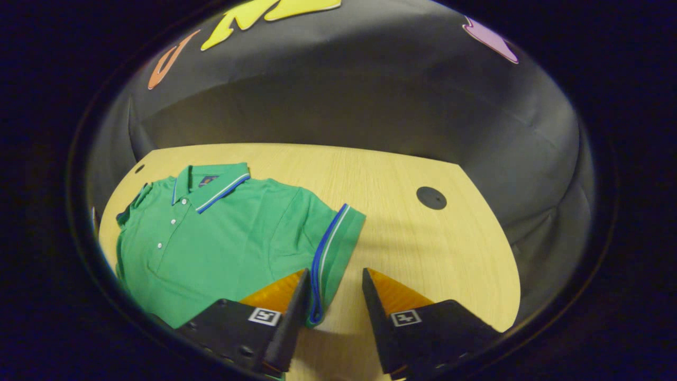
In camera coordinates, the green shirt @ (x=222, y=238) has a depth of 6.1 inches.
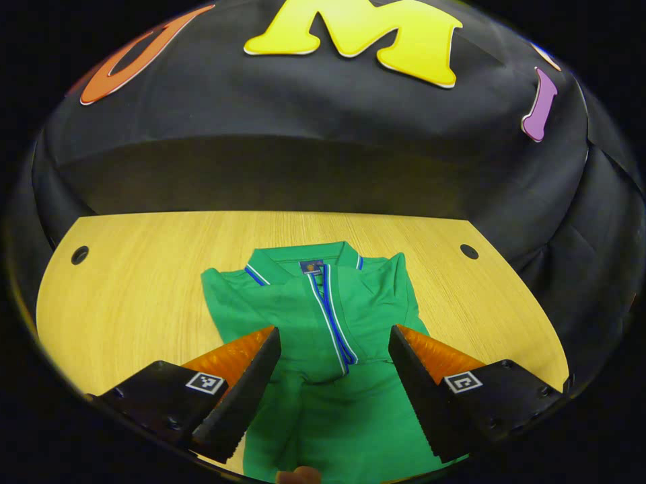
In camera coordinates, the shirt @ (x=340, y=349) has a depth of 8.4 inches.
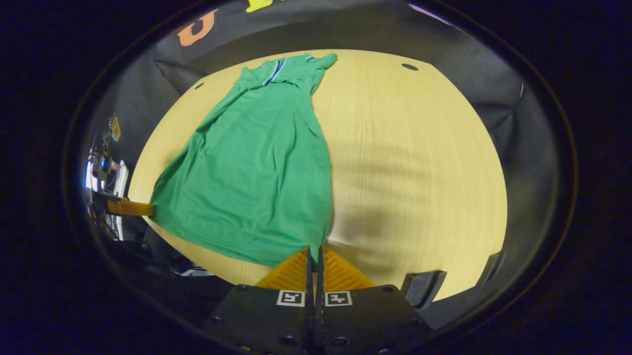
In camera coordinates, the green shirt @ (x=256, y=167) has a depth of 8.2 inches.
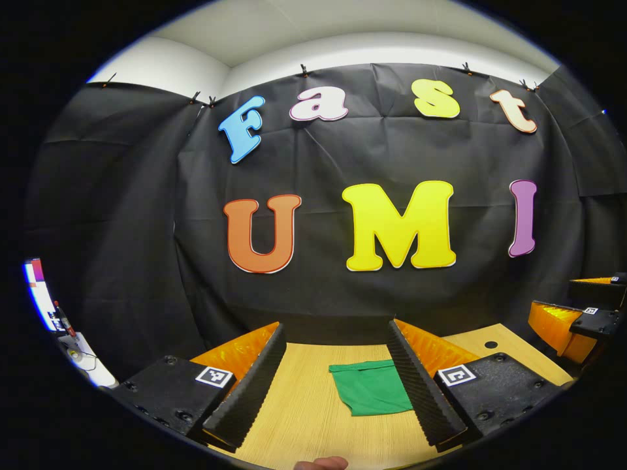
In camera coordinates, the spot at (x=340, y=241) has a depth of 12.4 inches.
